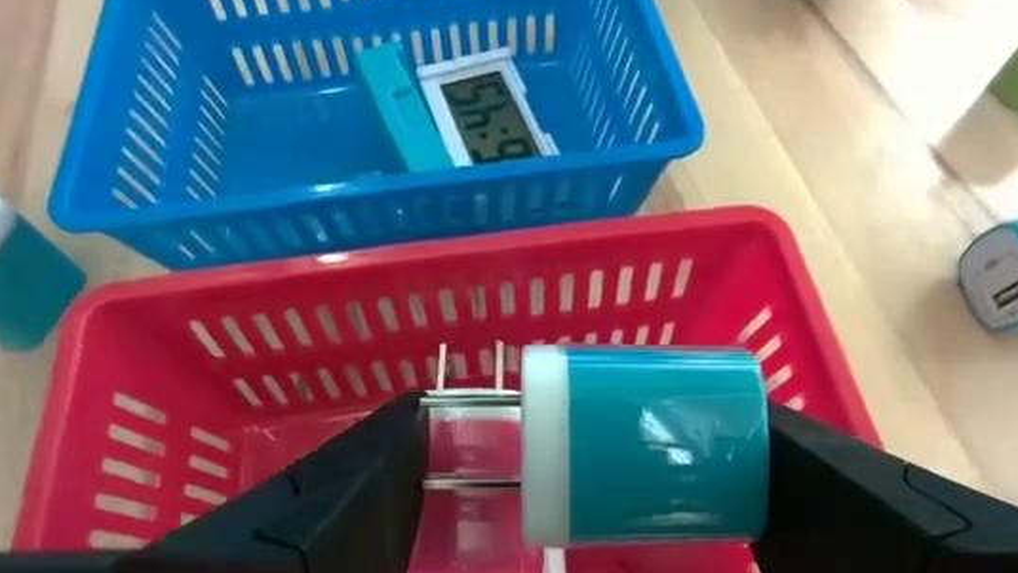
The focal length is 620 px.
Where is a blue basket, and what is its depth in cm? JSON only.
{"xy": [265, 160], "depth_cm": 21.9}
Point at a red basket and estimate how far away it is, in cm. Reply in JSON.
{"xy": [172, 368], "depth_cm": 14.5}
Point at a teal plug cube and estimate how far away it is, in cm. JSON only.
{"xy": [646, 446], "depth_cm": 8.6}
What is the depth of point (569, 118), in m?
0.22
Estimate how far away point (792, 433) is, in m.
0.09
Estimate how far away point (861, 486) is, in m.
0.07
